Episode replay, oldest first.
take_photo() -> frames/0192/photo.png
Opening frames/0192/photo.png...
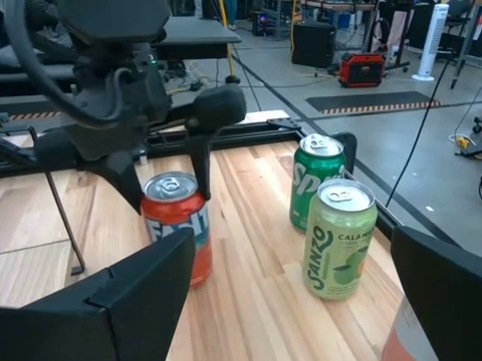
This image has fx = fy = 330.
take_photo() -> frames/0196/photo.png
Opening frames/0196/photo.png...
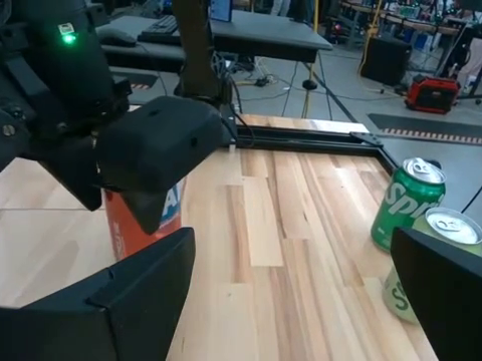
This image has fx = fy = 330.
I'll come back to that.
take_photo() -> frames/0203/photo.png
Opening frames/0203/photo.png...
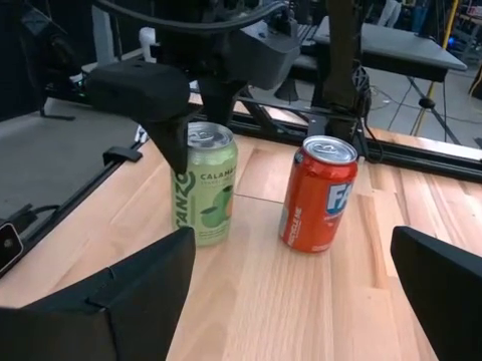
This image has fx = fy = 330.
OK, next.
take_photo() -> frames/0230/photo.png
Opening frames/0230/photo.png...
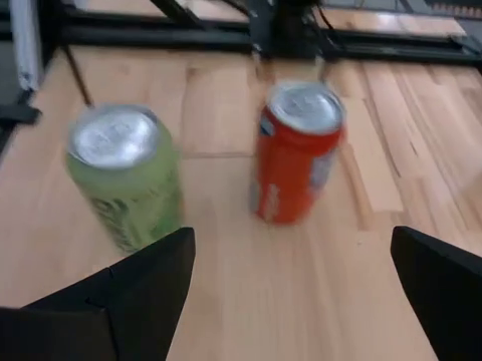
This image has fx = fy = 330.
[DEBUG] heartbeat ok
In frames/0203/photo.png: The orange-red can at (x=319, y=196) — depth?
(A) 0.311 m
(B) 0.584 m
A
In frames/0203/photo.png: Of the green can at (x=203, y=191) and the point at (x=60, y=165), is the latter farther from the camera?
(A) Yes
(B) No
A
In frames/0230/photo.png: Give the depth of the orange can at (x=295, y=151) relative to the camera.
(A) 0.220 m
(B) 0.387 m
A
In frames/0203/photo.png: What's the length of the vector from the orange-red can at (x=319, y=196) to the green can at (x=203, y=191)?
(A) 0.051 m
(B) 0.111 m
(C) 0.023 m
B
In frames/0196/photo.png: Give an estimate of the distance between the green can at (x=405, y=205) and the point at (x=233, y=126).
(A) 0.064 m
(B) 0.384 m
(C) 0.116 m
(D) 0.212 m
B
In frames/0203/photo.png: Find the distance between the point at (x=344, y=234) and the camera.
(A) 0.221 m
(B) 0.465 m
B
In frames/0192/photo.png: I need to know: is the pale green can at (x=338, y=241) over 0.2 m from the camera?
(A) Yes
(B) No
A
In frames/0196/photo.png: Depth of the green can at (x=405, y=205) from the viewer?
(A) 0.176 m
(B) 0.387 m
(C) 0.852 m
B
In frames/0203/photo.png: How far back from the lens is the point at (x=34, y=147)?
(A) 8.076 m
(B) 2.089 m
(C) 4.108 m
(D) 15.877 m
B
